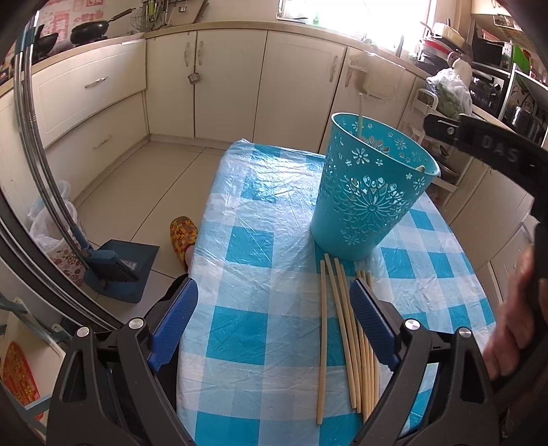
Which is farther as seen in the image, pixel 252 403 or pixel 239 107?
pixel 239 107

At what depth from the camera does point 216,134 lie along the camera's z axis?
44.39 inches

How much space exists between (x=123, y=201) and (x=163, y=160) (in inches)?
14.48

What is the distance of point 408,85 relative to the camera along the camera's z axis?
698 mm

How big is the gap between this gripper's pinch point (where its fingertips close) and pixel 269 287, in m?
0.104

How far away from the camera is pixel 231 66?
818 mm

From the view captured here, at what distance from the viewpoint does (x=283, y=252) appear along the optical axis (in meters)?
0.264

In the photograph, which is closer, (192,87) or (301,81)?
(301,81)

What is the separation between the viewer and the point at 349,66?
0.679 metres

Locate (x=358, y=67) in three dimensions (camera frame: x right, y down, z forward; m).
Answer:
(0.360, -0.651, 0.652)

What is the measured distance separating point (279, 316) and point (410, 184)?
0.602 feet

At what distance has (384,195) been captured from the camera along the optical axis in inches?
6.98

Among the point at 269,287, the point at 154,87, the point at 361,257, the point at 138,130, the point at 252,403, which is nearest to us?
the point at 252,403

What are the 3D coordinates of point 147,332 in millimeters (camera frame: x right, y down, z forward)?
(-49, 43, 64)

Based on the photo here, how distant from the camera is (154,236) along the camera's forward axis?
74.3 centimetres

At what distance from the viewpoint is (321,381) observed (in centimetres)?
15.8

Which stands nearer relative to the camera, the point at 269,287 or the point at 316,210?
the point at 269,287

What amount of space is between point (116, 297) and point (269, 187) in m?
0.607

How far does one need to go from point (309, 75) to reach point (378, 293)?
0.966m

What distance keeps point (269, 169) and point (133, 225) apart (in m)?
0.709

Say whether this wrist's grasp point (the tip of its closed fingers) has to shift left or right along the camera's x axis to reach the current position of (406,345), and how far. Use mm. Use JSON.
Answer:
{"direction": "right", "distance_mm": 52}

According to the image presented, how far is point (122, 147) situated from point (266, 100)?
881mm

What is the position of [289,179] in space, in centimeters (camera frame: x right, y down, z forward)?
(3.1, -7.8, 36.9)

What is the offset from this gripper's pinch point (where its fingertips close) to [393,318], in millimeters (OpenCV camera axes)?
(52, 6, -58)

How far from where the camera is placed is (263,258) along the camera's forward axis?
0.831ft

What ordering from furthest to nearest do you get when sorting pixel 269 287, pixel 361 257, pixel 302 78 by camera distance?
pixel 302 78
pixel 361 257
pixel 269 287

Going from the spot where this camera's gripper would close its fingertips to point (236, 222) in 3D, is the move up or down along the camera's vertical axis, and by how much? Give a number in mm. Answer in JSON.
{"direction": "up", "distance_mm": 36}
